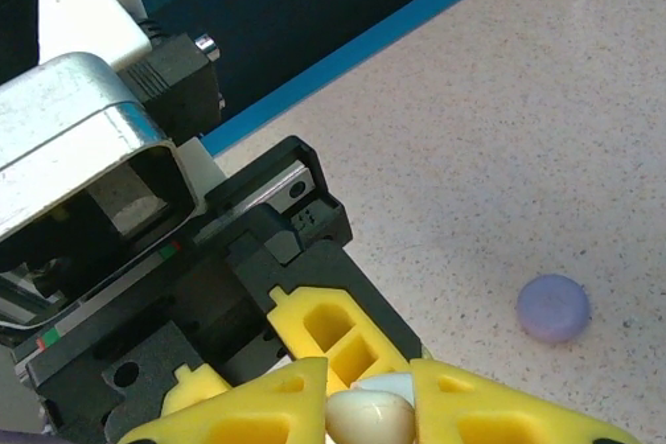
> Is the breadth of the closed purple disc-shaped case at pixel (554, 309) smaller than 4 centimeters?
Nope.
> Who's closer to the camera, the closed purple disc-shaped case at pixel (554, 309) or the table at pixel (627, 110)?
The closed purple disc-shaped case is nearer.
